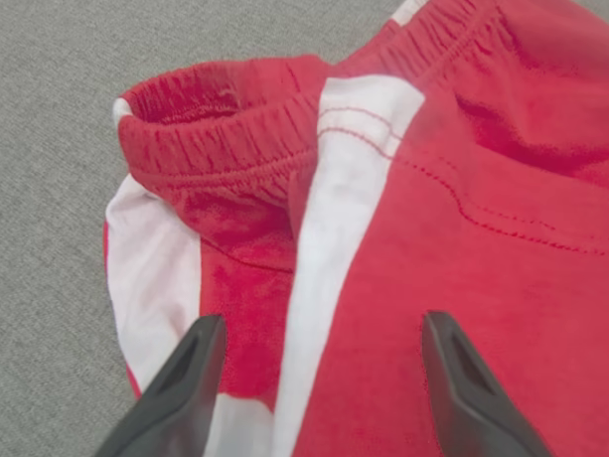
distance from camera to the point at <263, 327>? 5.4 inches
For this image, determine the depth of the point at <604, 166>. 5.8 inches
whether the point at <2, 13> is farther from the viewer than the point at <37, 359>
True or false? true
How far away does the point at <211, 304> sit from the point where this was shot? 5.9 inches
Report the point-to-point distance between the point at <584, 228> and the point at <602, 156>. 1.0 inches
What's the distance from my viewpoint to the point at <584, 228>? 5.4 inches
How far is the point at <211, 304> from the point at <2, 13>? 7.9 inches
